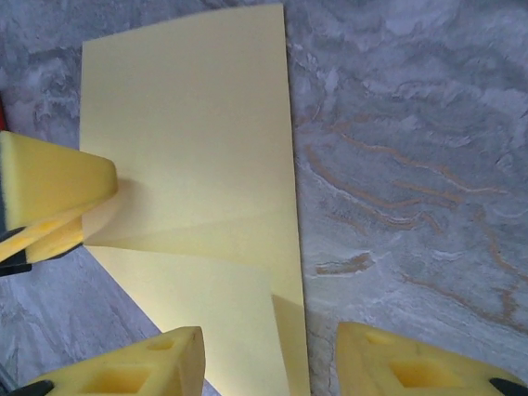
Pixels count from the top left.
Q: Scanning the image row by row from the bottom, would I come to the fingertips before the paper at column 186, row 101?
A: yes
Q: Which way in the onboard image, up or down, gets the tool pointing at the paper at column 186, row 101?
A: up
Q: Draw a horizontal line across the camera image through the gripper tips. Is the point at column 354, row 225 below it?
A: no
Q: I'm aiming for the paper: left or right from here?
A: left
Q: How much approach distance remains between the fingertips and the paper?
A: around 12.3cm
